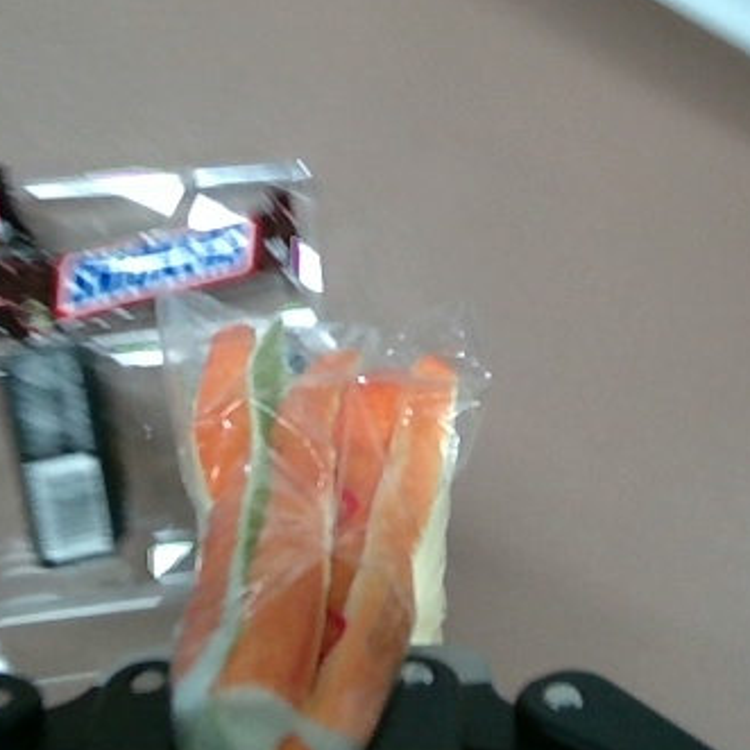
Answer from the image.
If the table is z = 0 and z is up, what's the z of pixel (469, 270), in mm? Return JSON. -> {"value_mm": 0}
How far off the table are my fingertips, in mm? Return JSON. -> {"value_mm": 284}
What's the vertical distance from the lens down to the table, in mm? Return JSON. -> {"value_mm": 442}
